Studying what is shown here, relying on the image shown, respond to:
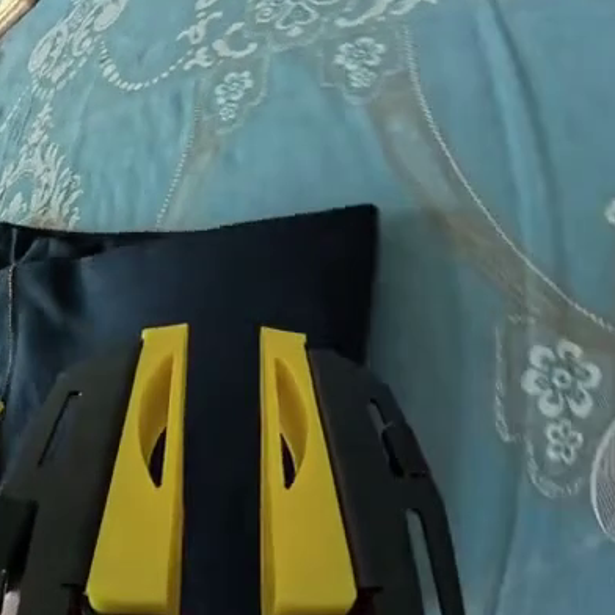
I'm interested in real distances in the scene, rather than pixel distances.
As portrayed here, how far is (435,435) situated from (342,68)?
0.871ft

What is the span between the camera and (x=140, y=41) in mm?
451

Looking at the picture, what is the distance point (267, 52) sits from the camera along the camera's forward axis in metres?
0.352

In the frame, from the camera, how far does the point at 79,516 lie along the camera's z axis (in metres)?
0.062

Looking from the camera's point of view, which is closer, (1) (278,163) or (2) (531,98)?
(2) (531,98)

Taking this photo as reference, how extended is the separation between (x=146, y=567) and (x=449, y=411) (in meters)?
0.185

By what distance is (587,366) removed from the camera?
197 millimetres

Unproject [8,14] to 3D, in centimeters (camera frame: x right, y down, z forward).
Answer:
(-61.5, -66.9, 70.2)

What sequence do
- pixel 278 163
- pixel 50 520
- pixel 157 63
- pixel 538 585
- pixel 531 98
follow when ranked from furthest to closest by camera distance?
1. pixel 157 63
2. pixel 278 163
3. pixel 531 98
4. pixel 538 585
5. pixel 50 520

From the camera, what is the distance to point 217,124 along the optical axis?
1.152 ft

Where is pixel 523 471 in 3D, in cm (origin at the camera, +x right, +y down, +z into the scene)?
(10.6, 7.5, 19.2)

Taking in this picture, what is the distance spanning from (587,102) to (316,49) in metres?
0.208

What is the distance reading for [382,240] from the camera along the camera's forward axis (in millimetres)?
260

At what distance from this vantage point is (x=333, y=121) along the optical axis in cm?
30.2

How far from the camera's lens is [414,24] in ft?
0.984

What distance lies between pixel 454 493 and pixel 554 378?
7.4 centimetres

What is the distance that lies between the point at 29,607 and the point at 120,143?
0.443 metres

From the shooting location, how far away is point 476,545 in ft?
0.617

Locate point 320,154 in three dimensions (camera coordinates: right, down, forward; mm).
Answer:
(11, -105, 298)

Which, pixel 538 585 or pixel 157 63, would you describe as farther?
pixel 157 63

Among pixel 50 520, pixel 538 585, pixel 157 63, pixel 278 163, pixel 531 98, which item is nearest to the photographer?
pixel 50 520

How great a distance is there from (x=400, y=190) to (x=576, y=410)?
0.157 meters
